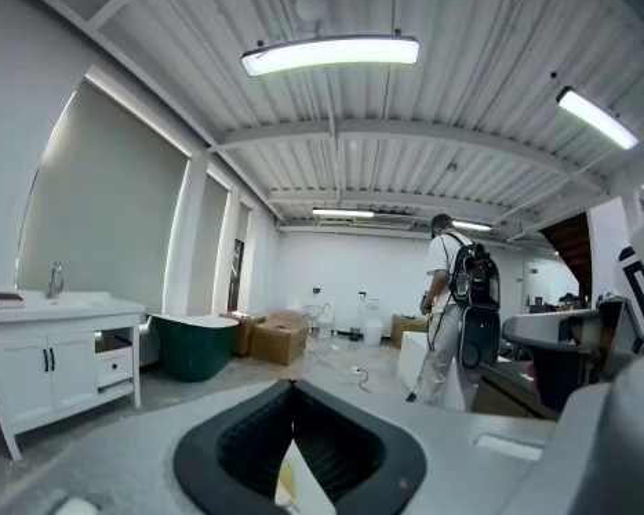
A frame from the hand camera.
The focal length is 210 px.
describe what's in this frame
A wide-angle view of a white room with a sink vanity, a dark green bathtub, cardboard boxes and someone wearing a large black backpack, with a black gripper in the foreground.

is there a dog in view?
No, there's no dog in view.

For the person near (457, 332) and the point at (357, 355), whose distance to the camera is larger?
point at (357, 355)

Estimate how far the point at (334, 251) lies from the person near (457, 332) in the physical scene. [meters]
3.4

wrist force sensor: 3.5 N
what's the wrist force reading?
The wrist force sensor reads 3.5 N.

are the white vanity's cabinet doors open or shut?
The cabinet doors are shut.

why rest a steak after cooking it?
Resting helps the meat hold on to its juices when you cut it.

